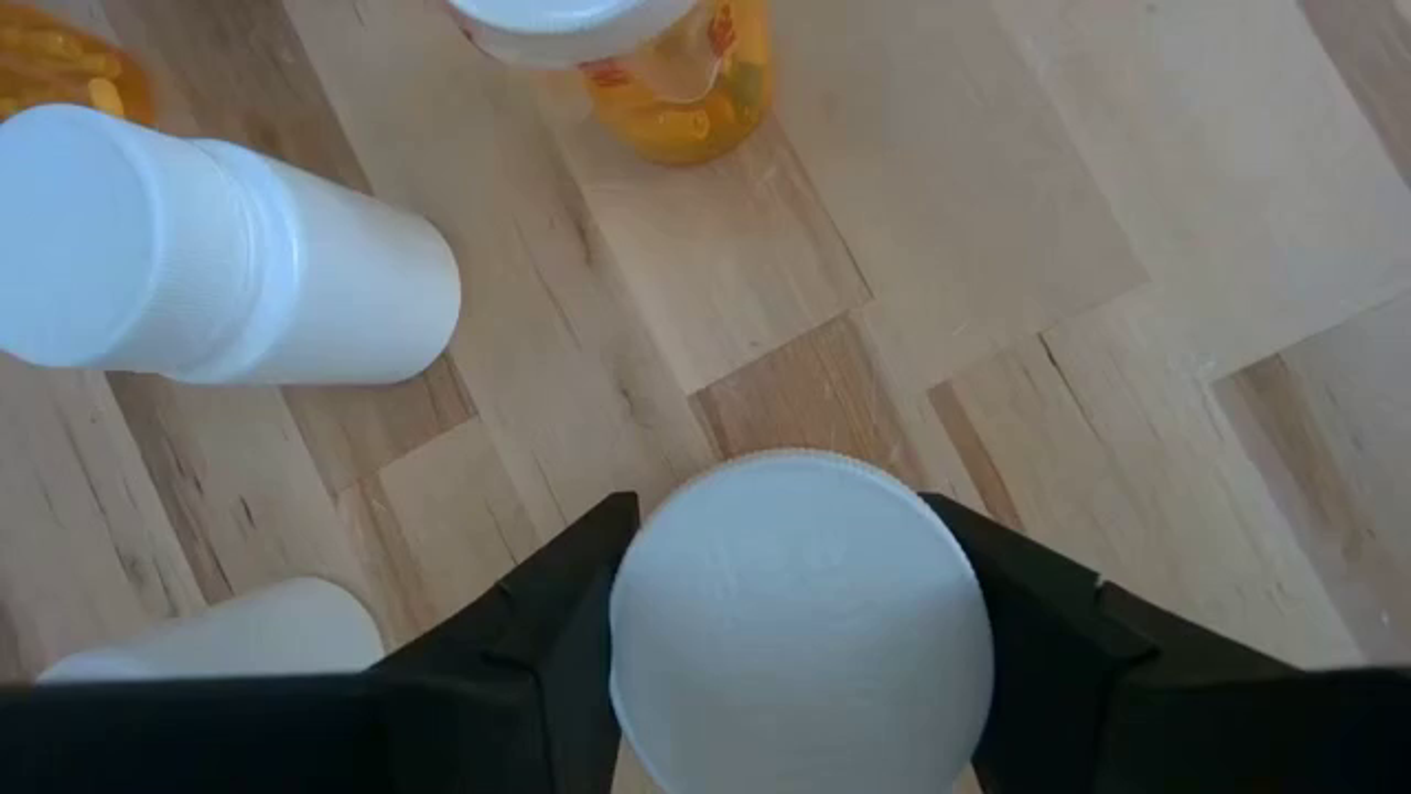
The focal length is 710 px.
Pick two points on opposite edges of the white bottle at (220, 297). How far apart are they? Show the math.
Real span ≈ 3.8 cm
Endpoints: (210, 384), (239, 145)
Span in pixels = √((239 - 210)² + (384 - 145)²) = 241 px
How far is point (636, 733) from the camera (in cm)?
8.1
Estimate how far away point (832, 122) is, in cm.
14.5
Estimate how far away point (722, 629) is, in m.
0.08
